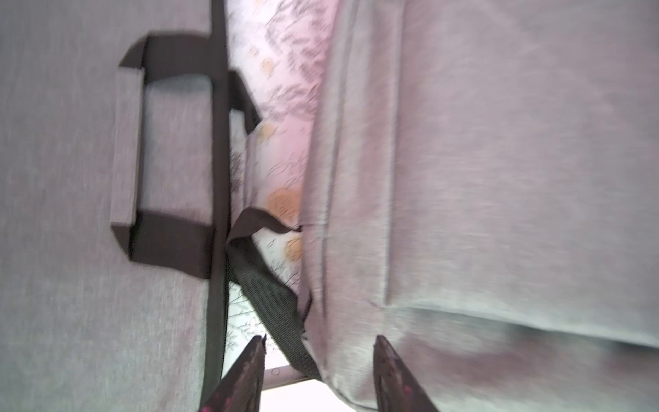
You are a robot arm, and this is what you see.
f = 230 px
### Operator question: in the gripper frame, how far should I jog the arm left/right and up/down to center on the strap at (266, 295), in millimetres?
44 mm left, then 46 mm down

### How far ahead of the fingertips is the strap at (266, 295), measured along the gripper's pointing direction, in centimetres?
6.7 cm

